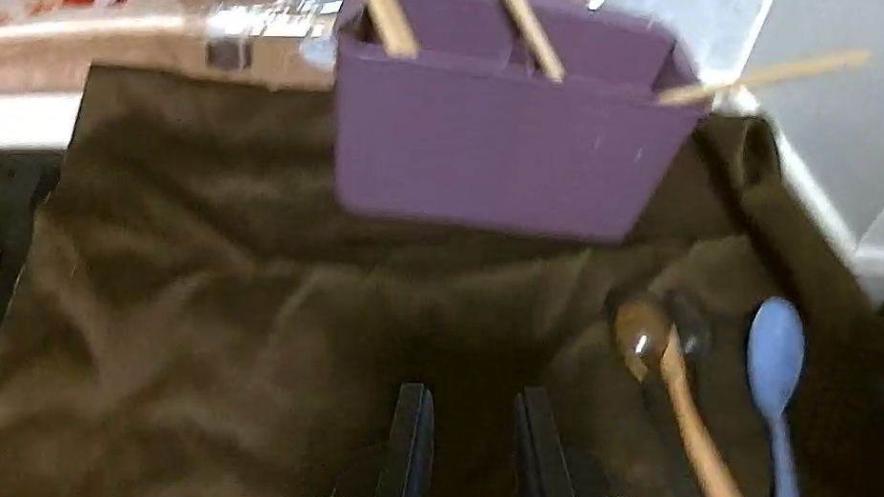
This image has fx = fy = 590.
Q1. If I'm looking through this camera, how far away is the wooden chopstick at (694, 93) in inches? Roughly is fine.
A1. 11 inches

